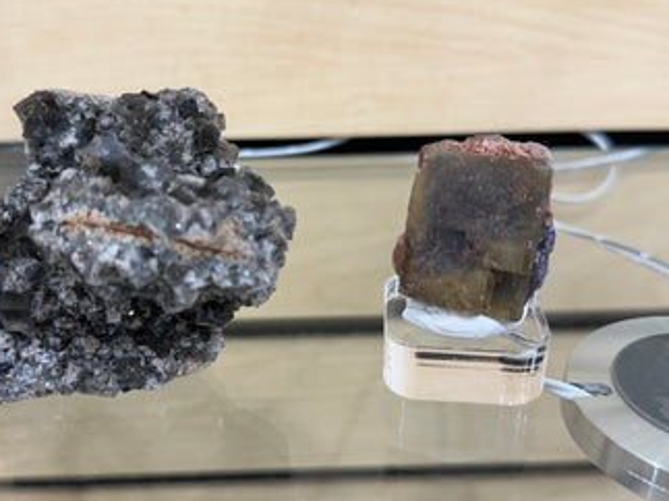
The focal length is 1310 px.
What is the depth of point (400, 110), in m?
0.37
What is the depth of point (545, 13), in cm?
35.5
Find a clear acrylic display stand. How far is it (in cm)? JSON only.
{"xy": [464, 357], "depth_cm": 26.4}
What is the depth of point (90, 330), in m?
0.27
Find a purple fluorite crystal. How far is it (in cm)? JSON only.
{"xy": [477, 226], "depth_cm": 25.7}
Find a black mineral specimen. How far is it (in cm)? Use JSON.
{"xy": [108, 255], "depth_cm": 24.2}
